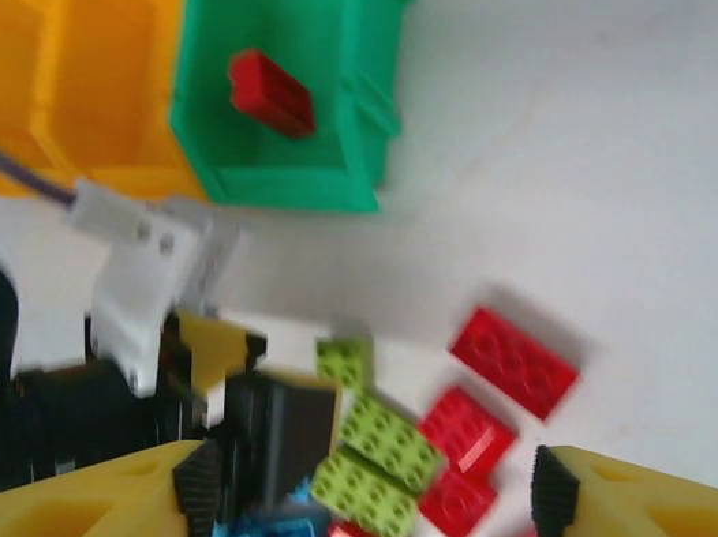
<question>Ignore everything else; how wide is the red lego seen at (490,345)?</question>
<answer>The red lego seen at (490,345) has a width of 3.1 cm.</answer>
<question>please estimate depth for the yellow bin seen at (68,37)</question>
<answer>Seen from the camera, the yellow bin seen at (68,37) lies at a depth of 37.3 cm.</answer>
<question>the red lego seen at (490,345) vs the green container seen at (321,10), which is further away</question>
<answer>Comparing how far the red lego seen at (490,345) and the green container seen at (321,10) are from the camera, the farther is the green container.</answer>
